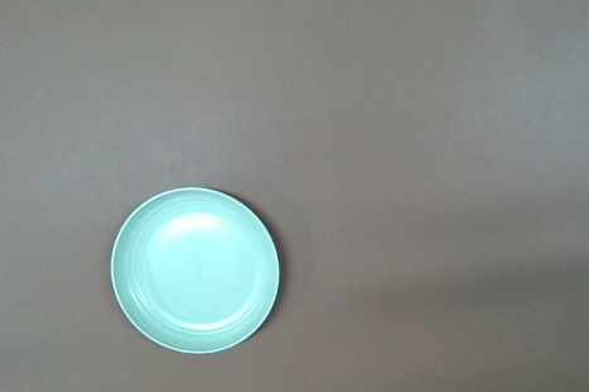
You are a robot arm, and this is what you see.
(1) Width across the mint green plate, please. Tell me briefly.
Solution: Maybe 7.9 in.
